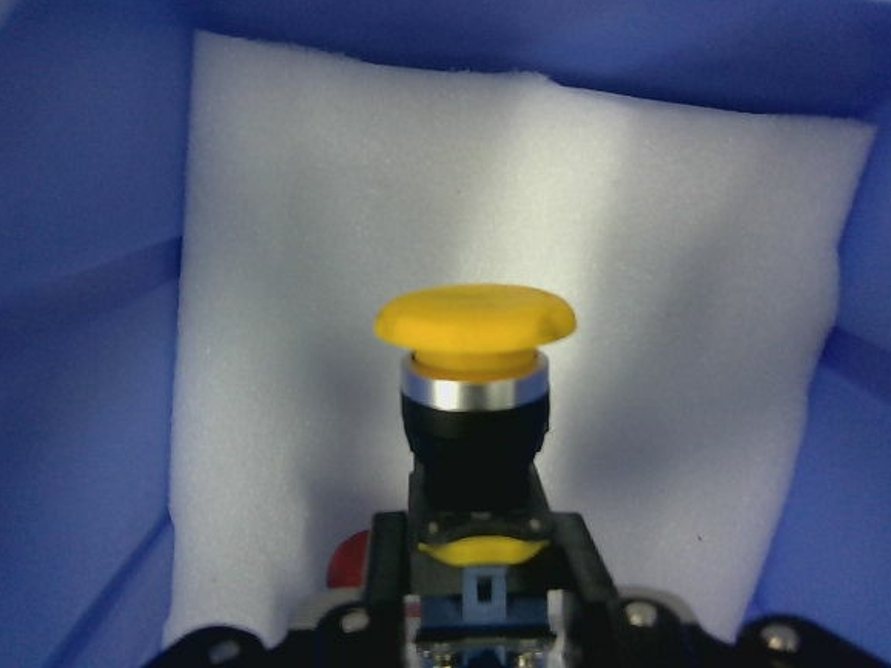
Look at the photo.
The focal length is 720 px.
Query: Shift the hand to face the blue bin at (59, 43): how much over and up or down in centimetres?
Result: 7.7 cm to the left / 10.6 cm up
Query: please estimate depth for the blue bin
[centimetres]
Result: Around 12.8 cm
